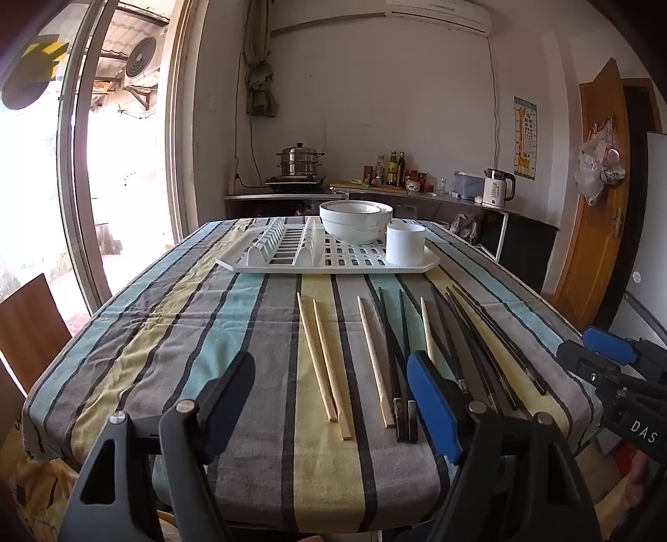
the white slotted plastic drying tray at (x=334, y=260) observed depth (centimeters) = 43
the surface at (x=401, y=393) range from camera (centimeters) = 19
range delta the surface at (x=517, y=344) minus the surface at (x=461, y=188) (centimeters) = -121
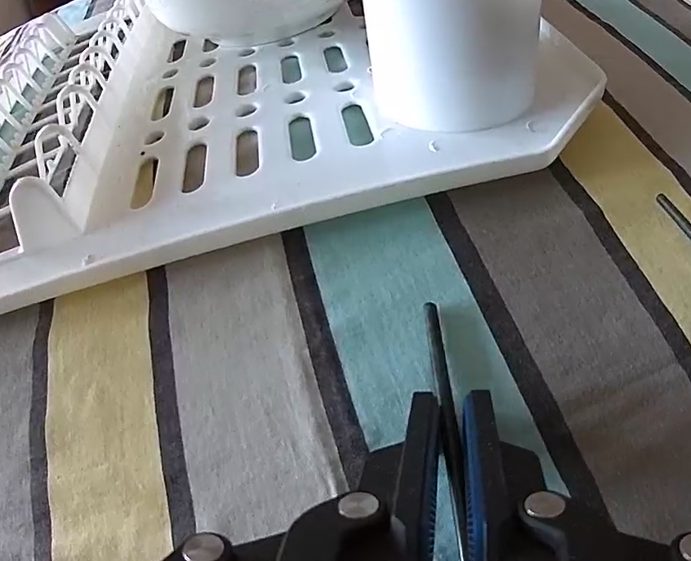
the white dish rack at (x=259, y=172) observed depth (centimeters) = 18
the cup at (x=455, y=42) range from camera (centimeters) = 15
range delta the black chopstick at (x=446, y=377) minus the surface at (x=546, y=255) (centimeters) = -2
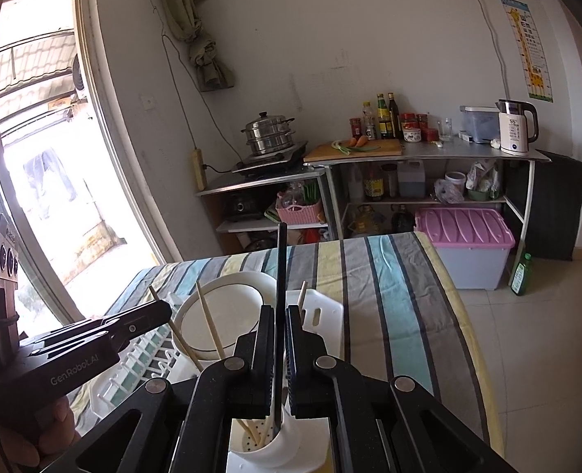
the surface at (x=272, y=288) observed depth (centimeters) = 31
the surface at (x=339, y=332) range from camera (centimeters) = 30
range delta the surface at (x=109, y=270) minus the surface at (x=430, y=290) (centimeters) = 215
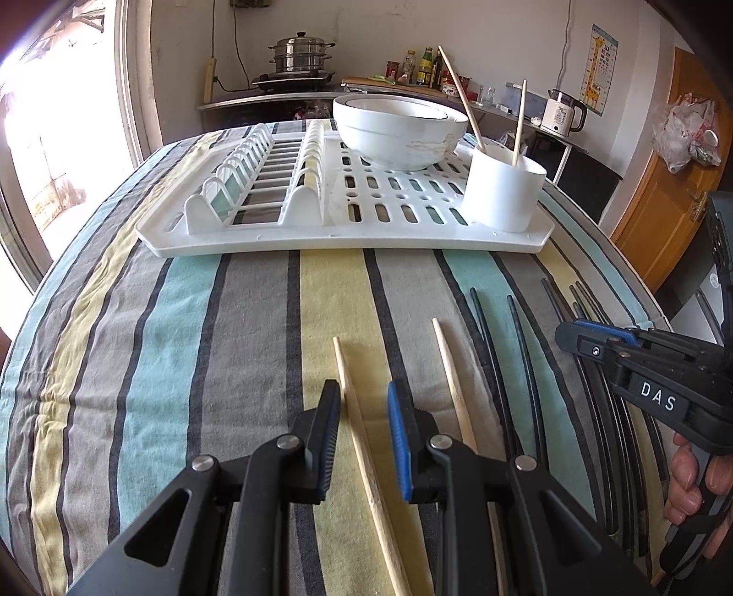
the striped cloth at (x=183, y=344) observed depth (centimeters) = 14
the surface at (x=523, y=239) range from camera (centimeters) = 20
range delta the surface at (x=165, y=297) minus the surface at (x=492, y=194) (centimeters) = -4
